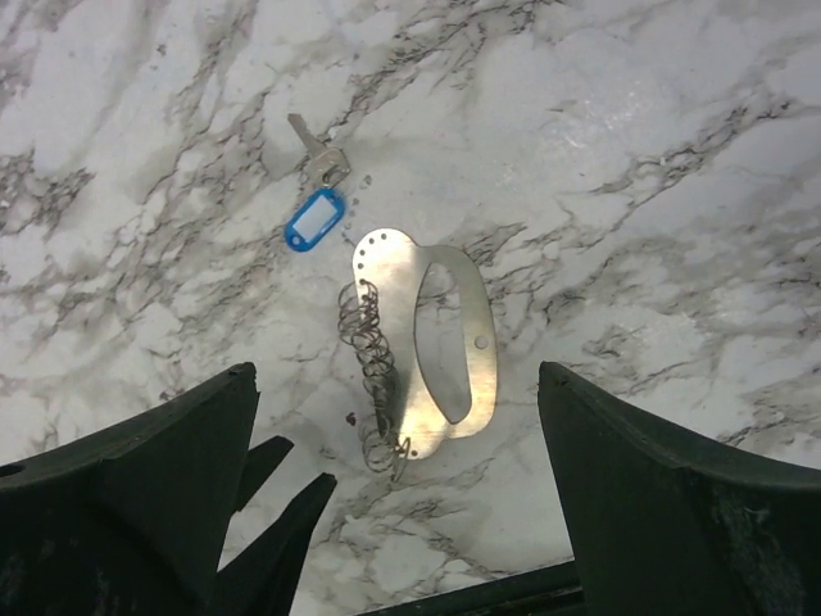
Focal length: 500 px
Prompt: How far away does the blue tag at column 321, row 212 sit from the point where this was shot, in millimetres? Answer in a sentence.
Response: From the viewpoint of this photo, the blue tag at column 321, row 212 is 317 mm away.

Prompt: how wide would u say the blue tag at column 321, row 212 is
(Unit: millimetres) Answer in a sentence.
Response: To fit around the blue tag at column 321, row 212, the fingers should spread 24 mm.

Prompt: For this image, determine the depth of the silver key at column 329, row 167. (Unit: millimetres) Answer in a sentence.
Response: As far as I can tell, the silver key at column 329, row 167 is 313 mm from the camera.

